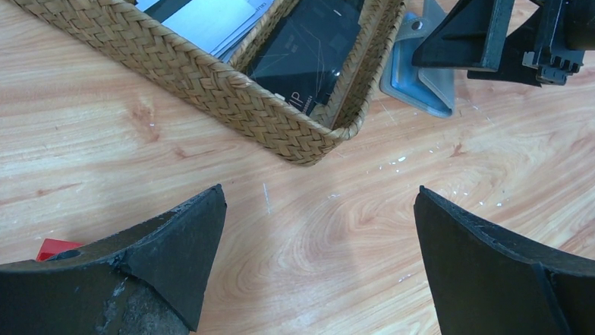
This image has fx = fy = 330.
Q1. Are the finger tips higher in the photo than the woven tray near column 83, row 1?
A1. No

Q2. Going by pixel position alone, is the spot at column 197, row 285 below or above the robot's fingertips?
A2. Below

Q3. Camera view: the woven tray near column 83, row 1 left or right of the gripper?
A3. Left

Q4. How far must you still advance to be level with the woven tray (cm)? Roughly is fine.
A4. Approximately 9 centimetres

